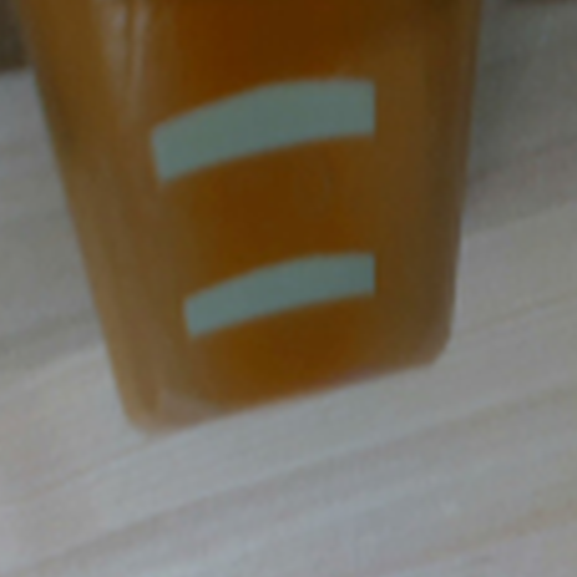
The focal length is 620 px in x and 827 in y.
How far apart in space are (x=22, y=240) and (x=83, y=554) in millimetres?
59

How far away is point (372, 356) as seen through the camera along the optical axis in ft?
0.28

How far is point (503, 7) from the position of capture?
8.4 centimetres

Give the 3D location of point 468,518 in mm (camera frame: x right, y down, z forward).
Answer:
(41, 39, 143)

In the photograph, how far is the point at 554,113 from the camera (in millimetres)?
94

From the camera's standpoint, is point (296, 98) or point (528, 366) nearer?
point (296, 98)

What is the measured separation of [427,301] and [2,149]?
2.31 inches

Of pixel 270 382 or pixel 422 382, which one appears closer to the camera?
pixel 270 382

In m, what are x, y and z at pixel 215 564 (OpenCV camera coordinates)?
(-0.016, 0.045, 0.137)

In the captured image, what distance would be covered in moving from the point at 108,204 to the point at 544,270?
7.3 cm

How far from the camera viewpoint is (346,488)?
132mm

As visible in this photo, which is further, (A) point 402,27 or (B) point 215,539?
(B) point 215,539

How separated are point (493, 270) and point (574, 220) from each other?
0.55 inches

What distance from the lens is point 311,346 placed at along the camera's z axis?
0.08 meters

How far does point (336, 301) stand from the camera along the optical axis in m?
0.08

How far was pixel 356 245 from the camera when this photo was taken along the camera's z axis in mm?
74

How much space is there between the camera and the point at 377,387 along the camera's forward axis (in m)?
0.12

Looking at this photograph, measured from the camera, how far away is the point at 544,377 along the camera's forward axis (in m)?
0.12

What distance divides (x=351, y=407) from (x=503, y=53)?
55mm

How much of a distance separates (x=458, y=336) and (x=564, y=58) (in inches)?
1.60

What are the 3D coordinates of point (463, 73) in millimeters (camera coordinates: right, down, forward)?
(20, -19, 72)
